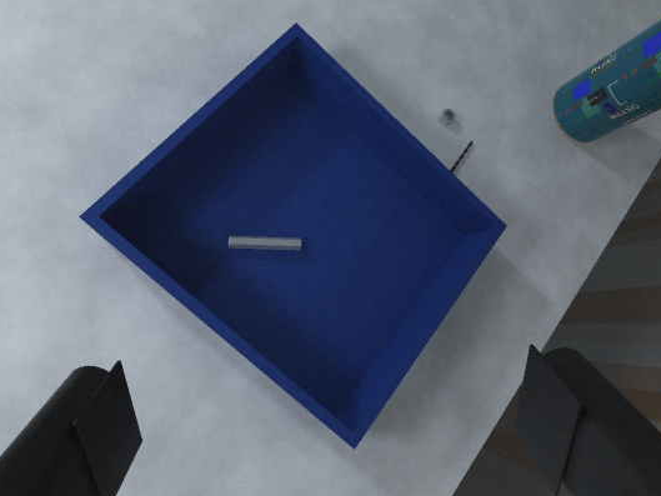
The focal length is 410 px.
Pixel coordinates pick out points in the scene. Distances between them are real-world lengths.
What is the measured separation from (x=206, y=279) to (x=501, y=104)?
0.33 meters

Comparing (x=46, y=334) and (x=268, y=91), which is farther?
(x=268, y=91)

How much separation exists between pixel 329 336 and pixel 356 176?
13.5 centimetres

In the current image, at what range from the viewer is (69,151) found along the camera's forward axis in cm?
28.7

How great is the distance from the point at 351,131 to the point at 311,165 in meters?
0.05

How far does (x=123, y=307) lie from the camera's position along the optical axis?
27.9 cm

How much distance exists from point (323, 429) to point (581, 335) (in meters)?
0.70

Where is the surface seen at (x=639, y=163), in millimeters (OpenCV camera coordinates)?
(331, -91, 454)

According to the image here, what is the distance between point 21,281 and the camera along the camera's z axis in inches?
10.40

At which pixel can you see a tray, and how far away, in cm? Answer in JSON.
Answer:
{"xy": [323, 194], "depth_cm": 33.6}

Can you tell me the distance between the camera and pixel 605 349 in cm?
73.5

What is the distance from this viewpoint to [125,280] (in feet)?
0.93

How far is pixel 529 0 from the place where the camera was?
449 millimetres

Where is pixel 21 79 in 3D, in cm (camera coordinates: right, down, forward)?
(-21.9, -12.0, 28.7)

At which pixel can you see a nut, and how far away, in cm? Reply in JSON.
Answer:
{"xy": [449, 114], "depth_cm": 38.8}

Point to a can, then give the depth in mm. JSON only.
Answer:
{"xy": [642, 74], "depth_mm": 345}

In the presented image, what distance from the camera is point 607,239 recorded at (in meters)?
0.42

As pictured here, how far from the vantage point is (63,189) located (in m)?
0.28
